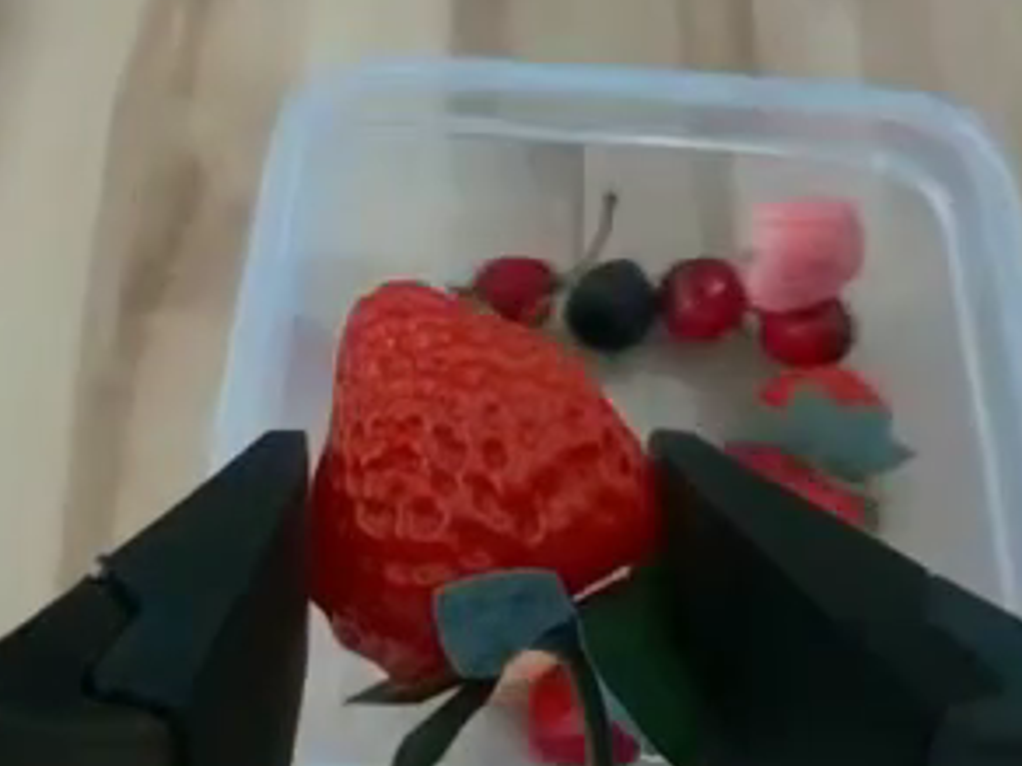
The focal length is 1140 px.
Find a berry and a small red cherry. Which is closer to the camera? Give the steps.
Berry: at (806, 337), depth ≈ 28.2 cm
Small red cherry: at (544, 739), depth ≈ 25.3 cm
Depths: 25.3 < 28.2
Closer to the camera: small red cherry
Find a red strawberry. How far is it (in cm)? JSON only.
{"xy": [481, 477], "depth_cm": 9.6}
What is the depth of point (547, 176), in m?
0.336
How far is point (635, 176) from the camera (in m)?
0.336
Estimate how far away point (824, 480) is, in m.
0.255
